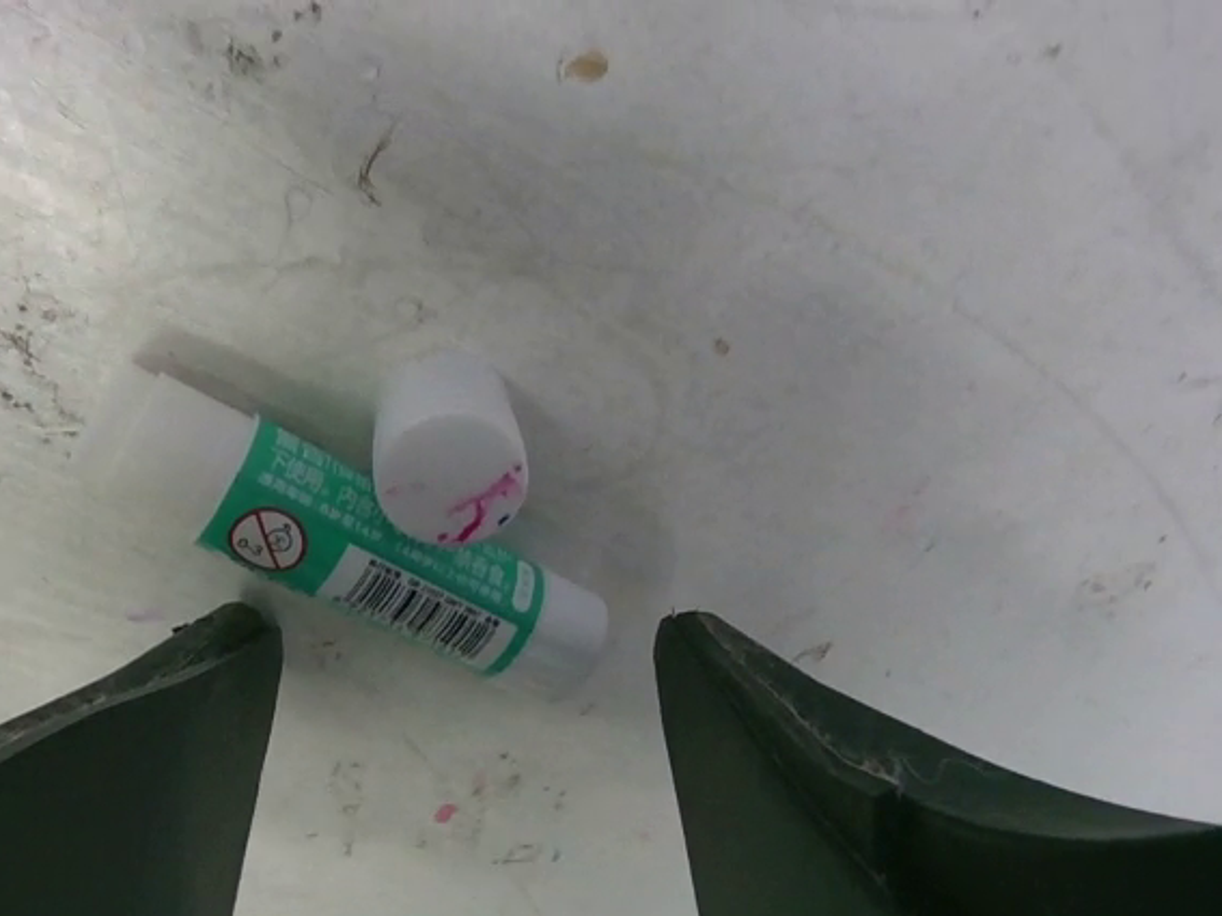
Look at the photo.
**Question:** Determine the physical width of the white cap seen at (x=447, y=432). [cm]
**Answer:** ~1.9 cm

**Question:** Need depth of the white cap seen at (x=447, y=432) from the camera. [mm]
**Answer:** ~116 mm

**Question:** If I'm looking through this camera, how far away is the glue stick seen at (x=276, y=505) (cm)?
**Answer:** ~12.1 cm

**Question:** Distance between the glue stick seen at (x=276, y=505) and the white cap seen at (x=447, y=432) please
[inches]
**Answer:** ~1.0 in

